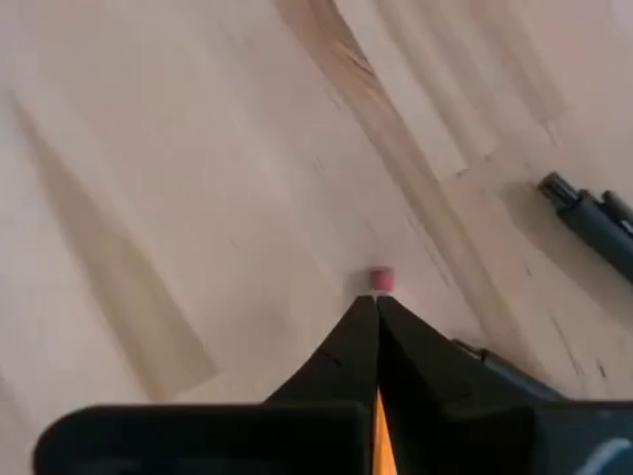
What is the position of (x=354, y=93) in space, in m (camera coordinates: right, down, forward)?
(0.010, -0.039, 0.116)

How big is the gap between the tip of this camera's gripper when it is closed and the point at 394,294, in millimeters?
17

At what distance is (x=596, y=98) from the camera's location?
104 mm

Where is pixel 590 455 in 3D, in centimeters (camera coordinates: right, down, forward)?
(2.3, 1.9, 3.5)

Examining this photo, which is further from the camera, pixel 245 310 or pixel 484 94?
pixel 245 310

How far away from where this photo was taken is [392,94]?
0.375 feet

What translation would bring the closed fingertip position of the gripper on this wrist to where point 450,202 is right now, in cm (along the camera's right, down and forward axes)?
(2.0, -2.8, 0.8)

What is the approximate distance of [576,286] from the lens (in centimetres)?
11.3

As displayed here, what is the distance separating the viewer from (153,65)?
0.127 m

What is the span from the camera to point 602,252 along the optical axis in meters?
0.108

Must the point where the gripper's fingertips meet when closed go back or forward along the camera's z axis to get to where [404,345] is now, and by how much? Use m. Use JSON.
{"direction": "back", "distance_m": 0.032}

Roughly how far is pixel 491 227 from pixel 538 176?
0.060 ft

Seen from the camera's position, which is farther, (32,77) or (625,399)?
(32,77)

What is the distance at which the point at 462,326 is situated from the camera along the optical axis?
12.1 cm

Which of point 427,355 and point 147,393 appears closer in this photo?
point 427,355

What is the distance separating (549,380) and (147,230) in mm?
129

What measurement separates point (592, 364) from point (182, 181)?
0.427 feet

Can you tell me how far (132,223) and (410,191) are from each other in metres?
0.087

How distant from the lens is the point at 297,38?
0.117 m

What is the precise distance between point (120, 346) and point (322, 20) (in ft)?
0.395

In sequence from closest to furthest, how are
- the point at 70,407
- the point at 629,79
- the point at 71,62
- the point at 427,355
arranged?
the point at 427,355 < the point at 629,79 < the point at 71,62 < the point at 70,407

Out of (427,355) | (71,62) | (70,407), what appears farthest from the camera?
(70,407)

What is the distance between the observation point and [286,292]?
13.0 centimetres

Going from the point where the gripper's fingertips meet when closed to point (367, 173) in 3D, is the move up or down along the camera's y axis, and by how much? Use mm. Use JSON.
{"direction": "up", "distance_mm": 36}

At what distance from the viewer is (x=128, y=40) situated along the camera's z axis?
0.127 m

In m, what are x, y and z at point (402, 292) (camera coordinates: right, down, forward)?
(0.025, 0.016, 0.123)

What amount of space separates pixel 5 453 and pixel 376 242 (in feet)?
0.527
